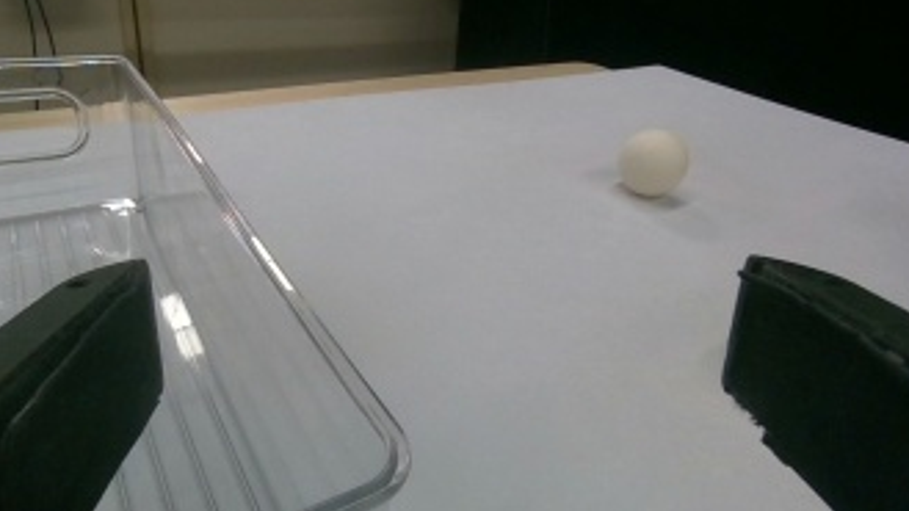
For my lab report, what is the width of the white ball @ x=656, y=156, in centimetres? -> Roughly 3.7 centimetres
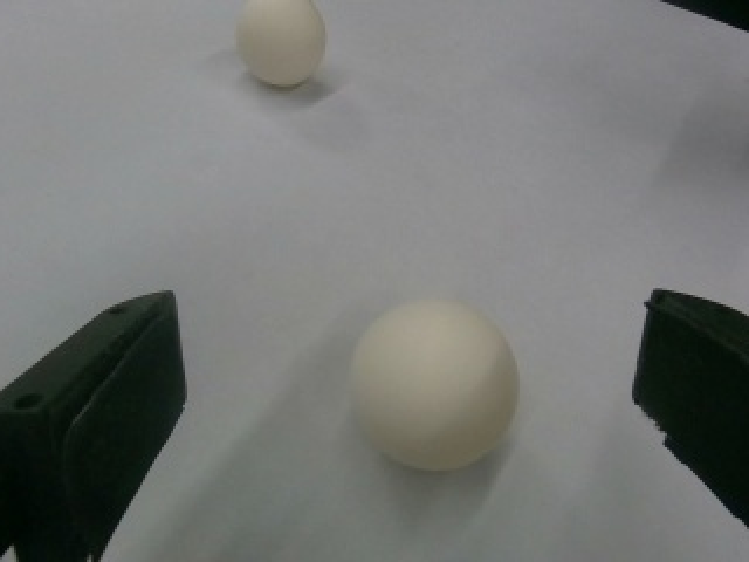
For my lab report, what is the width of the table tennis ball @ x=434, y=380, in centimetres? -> Roughly 3.8 centimetres
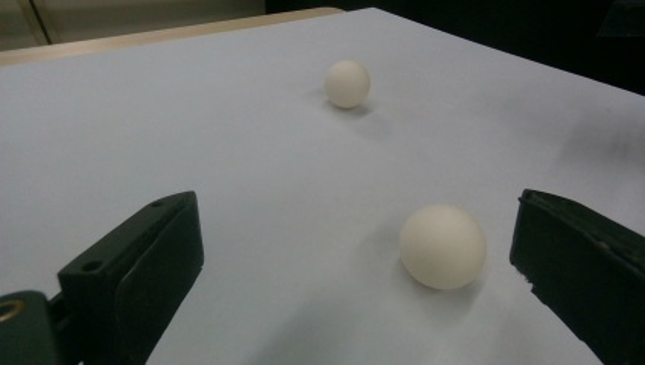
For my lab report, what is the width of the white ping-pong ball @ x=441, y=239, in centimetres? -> Roughly 3.8 centimetres
